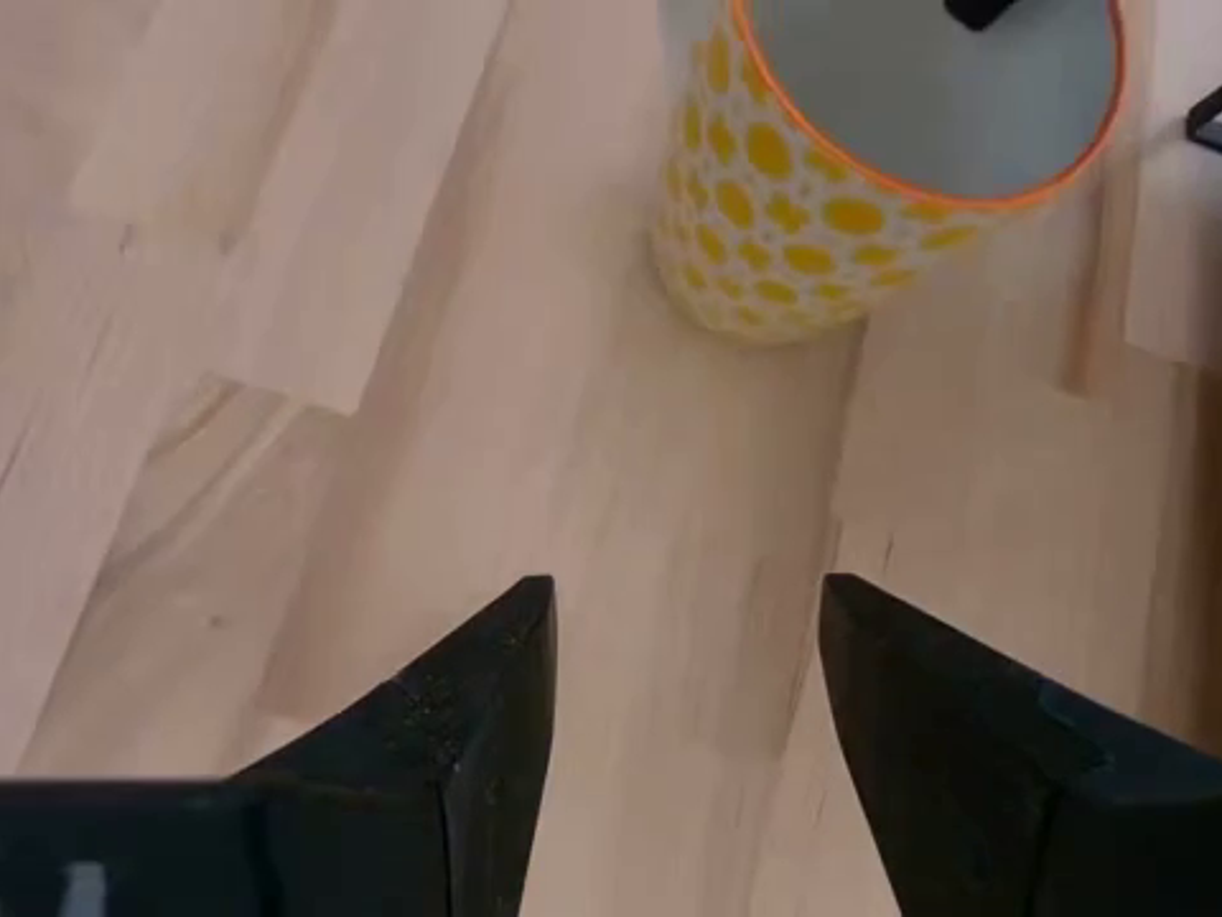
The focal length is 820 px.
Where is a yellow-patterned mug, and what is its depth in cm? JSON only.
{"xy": [884, 126], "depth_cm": 20.1}
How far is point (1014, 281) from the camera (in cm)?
27.5
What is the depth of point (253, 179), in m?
0.23
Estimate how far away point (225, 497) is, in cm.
21.0
